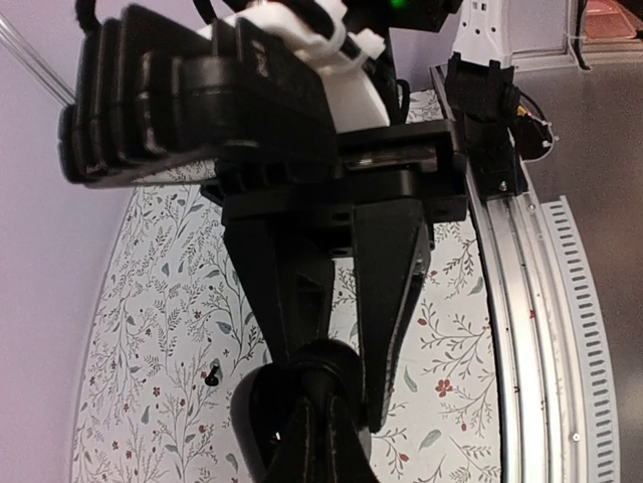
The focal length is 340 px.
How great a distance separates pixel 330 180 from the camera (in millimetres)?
108

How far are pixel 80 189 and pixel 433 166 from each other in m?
0.77

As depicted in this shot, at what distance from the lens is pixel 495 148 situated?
1.342 feet

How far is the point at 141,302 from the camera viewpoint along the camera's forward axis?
558 millimetres

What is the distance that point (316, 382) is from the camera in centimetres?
9.7

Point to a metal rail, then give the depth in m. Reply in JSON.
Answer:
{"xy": [543, 332], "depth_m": 0.306}

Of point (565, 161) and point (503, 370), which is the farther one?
point (565, 161)

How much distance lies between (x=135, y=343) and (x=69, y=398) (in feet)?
0.73

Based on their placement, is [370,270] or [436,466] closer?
[370,270]

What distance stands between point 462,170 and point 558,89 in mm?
534

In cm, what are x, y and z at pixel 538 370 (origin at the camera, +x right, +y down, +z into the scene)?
(23.0, 14.0, 29.0)

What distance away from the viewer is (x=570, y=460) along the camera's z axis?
0.23 metres

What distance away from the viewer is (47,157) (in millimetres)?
552

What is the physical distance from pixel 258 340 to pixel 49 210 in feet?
1.70

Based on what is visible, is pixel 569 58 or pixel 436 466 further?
pixel 569 58

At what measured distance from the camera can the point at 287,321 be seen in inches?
4.55

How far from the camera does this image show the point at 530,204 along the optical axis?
1.231 ft

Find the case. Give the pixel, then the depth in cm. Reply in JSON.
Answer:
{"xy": [251, 418], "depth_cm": 9.2}

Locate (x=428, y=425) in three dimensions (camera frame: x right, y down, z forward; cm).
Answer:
(11.5, 19.6, 30.9)
